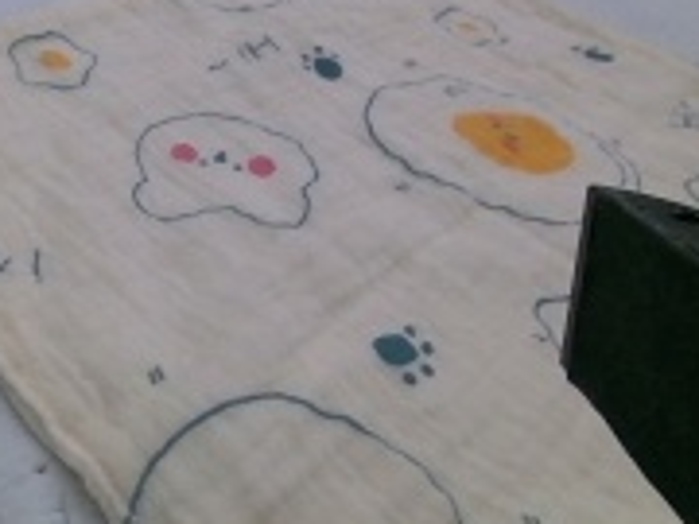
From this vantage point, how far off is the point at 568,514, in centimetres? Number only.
18.2

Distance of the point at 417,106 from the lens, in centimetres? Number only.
28.4

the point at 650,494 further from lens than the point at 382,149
no

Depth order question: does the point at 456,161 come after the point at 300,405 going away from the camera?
yes

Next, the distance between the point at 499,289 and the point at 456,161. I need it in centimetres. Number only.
5.5

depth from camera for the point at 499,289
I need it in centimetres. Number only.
22.7

